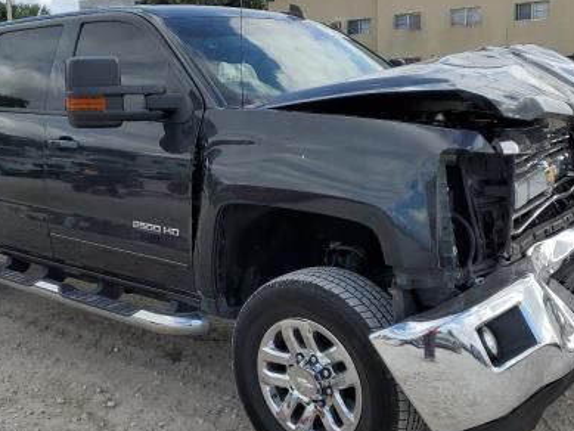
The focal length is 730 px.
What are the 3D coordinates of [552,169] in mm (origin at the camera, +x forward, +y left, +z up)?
(3186, -1143, 203)

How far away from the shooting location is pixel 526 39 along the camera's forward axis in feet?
114

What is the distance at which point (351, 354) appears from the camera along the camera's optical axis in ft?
8.83

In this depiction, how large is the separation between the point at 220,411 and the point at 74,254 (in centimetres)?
115

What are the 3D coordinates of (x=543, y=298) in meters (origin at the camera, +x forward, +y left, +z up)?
(2.62, -0.90, -0.29)

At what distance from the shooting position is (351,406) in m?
2.80

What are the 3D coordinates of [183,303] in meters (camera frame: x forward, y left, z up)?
(3.50, 0.50, -0.42)

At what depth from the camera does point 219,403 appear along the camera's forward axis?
3607 mm

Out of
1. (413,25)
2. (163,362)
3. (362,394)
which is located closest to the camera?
(362,394)

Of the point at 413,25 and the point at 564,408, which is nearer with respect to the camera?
the point at 564,408

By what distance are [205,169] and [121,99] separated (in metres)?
0.46

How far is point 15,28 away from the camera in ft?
14.3

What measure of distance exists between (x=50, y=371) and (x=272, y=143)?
204cm

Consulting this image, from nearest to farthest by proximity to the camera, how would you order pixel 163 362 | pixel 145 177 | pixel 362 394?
pixel 362 394
pixel 145 177
pixel 163 362

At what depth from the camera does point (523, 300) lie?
8.37 feet

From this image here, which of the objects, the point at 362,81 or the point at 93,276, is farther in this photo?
the point at 93,276

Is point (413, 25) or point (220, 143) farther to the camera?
point (413, 25)

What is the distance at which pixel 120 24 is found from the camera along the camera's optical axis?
3684mm

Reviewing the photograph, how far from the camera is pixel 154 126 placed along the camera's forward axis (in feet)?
10.9

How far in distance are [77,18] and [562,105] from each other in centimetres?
254

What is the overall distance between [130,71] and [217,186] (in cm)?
98

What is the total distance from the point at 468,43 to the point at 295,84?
3541 cm

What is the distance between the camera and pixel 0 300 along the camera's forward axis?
5.27 metres
